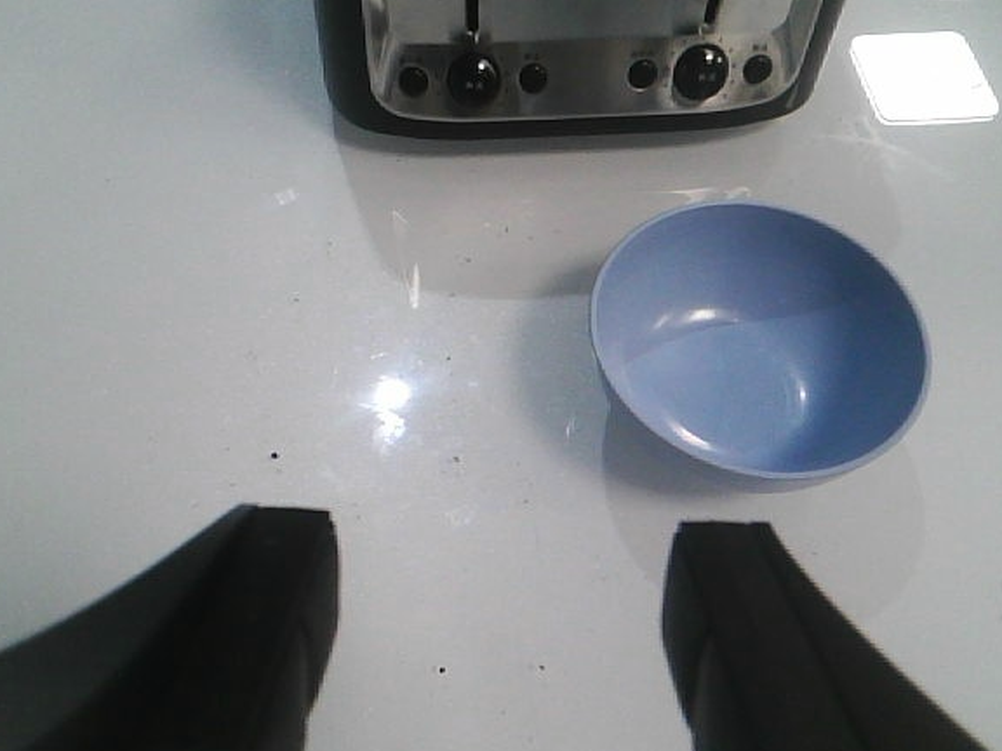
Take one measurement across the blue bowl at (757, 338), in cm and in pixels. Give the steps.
Physical size ≈ 13.3 cm
Opposite edges: (595, 286), (923, 395)
Size in pixels = √((923 - 595)² + (395 - 286)²) = 346 px
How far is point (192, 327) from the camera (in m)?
0.40
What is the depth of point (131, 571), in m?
0.34
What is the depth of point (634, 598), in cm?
34.2
